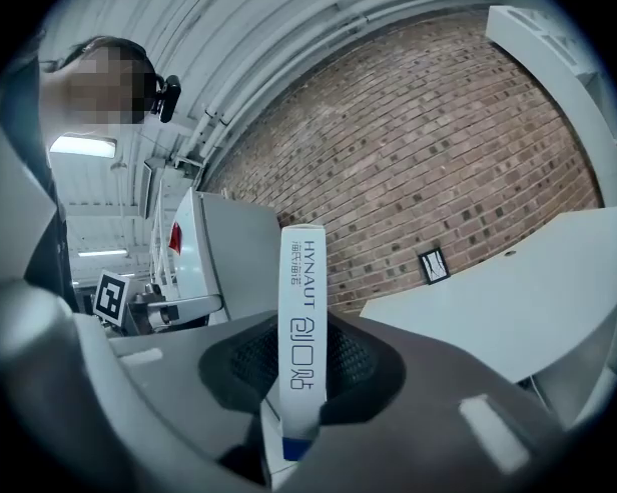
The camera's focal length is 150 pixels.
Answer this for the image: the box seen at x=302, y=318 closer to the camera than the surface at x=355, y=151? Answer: Yep.
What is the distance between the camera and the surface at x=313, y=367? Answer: 0.071 m.
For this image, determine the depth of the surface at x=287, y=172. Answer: 1.013 m.
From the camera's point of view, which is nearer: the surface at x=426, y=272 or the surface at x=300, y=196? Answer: The surface at x=426, y=272.
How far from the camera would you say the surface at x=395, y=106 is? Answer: 0.586 m.
